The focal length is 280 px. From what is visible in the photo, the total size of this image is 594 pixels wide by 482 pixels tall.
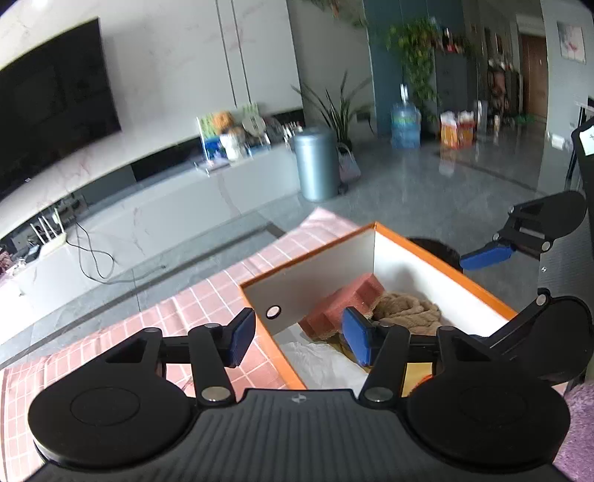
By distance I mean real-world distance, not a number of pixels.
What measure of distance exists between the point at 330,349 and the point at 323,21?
2.073 m

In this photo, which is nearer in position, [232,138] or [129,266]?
[129,266]

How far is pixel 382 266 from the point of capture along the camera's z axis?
1.255 ft

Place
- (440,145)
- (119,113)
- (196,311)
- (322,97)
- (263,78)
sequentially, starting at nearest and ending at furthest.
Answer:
(196,311)
(119,113)
(263,78)
(322,97)
(440,145)

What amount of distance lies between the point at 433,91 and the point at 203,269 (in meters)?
2.331

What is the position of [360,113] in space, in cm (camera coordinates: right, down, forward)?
(51.1, -108.0, 203.3)

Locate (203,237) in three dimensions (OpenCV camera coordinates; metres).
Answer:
(-0.505, -0.045, 1.428)

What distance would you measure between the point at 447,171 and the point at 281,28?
1.498 meters

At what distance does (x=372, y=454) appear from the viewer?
0.137 ft

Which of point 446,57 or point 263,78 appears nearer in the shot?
point 263,78

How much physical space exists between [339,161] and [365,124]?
0.739 m

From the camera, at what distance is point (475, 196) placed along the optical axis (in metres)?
1.408

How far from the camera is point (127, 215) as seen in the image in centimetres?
116.6

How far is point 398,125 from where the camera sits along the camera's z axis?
2.075 m

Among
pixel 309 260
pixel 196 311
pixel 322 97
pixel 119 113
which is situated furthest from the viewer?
pixel 322 97

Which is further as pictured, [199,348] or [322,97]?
[322,97]

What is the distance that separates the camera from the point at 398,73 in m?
2.002

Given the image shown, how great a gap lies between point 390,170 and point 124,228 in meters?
1.698

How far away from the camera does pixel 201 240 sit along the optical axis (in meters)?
1.411

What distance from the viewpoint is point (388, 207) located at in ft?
4.685

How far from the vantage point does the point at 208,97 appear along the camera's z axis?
4.472 ft

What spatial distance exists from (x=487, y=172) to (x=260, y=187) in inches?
65.19

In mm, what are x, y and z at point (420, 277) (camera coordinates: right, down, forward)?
(152, 38, 318)
